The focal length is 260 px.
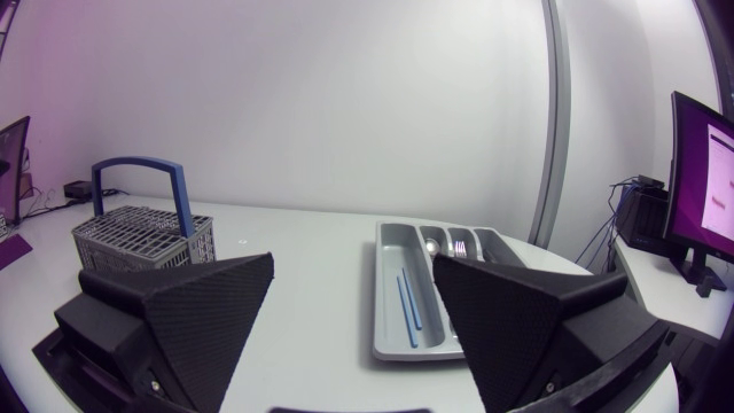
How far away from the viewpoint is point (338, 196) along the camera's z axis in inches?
32.15

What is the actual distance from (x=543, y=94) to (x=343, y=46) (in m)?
0.743

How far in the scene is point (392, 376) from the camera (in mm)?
234

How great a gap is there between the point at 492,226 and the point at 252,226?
796 mm

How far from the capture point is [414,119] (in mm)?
766

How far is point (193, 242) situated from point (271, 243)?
274 millimetres

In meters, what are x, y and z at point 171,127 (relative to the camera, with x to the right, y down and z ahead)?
(-0.659, -0.233, 0.739)

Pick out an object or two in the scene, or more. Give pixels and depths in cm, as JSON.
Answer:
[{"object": "basket", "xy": [145, 234], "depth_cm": 25.5}, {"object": "organizer", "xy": [390, 310], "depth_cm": 35.5}]

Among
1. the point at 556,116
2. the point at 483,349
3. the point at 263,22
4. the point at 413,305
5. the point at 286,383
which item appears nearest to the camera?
the point at 483,349

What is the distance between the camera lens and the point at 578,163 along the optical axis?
782mm

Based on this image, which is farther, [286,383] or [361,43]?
[361,43]

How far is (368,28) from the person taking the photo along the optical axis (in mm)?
692

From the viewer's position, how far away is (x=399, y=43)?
2.315 feet

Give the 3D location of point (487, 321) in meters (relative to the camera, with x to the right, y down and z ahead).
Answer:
(0.042, 0.041, 0.068)

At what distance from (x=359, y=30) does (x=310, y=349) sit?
81.2 centimetres

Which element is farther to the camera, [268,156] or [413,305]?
[268,156]

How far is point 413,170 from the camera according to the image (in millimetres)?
803

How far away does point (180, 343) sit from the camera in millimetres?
48
